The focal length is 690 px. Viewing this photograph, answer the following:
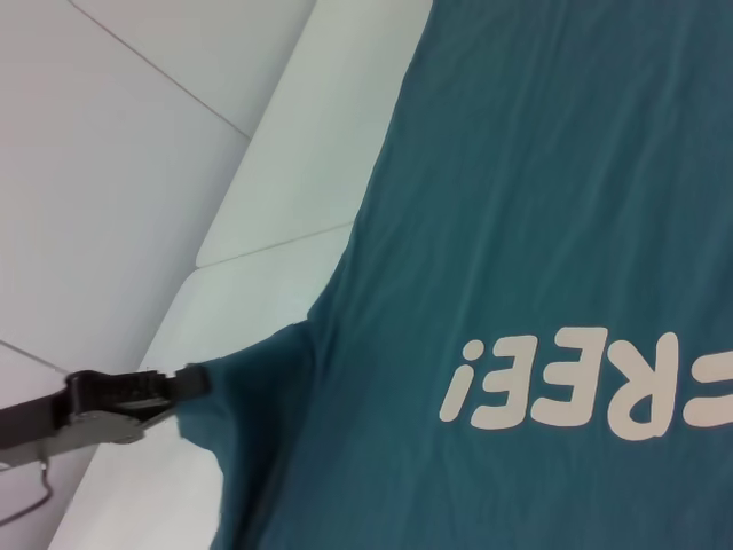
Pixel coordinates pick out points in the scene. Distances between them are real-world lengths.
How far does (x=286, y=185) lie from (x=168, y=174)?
0.663 ft

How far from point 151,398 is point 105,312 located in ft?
1.39

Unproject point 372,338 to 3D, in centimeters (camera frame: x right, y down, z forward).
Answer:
(0.0, 4.3, 48.9)

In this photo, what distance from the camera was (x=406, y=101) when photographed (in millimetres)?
633

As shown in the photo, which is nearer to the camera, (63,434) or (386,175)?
(63,434)

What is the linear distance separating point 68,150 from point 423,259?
1.690 ft

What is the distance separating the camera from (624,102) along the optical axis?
42.0 cm

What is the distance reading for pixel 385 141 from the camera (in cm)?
62.6

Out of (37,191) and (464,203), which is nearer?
(464,203)

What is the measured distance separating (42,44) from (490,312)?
646 millimetres

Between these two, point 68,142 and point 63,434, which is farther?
point 68,142

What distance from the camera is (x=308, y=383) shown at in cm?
51.7

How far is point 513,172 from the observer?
46.6 centimetres

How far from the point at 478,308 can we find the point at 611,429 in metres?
0.13

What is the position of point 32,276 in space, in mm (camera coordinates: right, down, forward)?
(-380, -1, 782)

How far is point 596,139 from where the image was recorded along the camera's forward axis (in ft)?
1.39

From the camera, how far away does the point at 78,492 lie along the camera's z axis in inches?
30.43

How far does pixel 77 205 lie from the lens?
0.81 meters

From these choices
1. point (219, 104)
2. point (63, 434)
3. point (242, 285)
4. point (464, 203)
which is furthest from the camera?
point (219, 104)

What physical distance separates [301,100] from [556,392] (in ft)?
2.01

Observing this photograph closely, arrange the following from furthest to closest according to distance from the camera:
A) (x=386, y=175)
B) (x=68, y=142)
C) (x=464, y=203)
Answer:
(x=68, y=142) > (x=386, y=175) > (x=464, y=203)

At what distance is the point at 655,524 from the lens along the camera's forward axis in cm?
28.1

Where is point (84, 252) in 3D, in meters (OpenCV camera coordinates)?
(-0.337, -0.029, 0.816)
